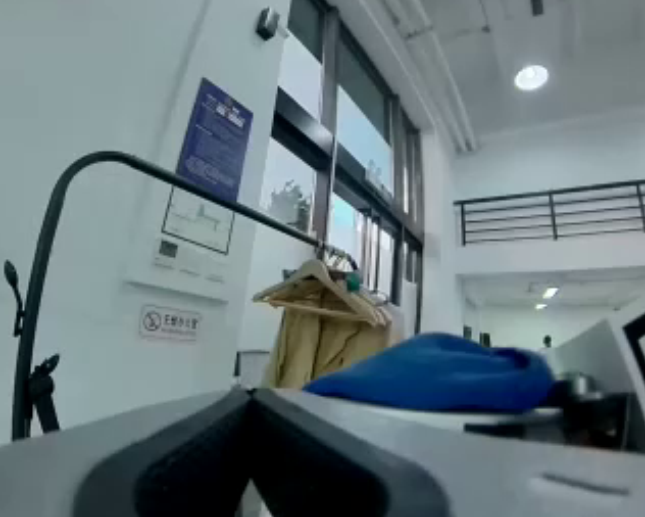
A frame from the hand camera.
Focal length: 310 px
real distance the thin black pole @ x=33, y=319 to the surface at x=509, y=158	6.11 m
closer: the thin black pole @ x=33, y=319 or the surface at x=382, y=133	The thin black pole @ x=33, y=319
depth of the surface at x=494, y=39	3.66 m
